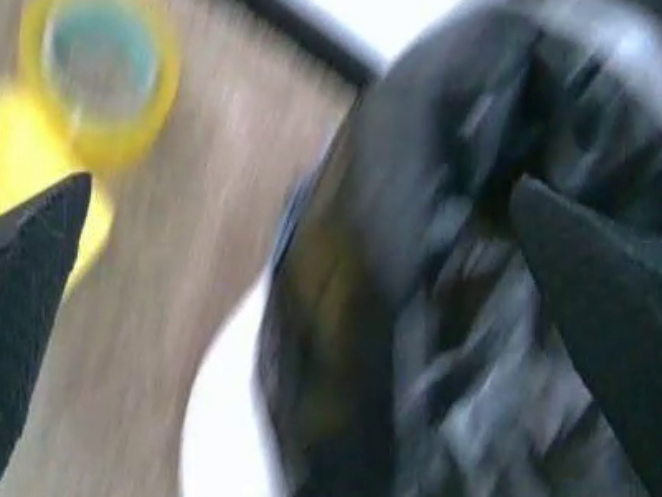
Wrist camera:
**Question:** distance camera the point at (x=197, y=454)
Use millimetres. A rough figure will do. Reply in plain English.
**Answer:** That's 397 mm.

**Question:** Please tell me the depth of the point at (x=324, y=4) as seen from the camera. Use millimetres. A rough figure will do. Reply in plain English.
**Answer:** I'd say 492 mm.

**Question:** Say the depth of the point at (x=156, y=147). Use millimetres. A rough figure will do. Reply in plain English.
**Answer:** Around 448 mm.

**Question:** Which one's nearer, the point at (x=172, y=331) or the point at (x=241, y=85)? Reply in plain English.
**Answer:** The point at (x=172, y=331), by the look of it.

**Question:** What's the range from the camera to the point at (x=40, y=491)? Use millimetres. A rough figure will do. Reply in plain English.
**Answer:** That's 341 mm.

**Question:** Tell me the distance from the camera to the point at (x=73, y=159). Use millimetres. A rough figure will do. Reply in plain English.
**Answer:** 378 mm or so.

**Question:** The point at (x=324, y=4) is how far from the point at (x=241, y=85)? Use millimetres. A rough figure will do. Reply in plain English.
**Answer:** About 98 mm, straight-line.

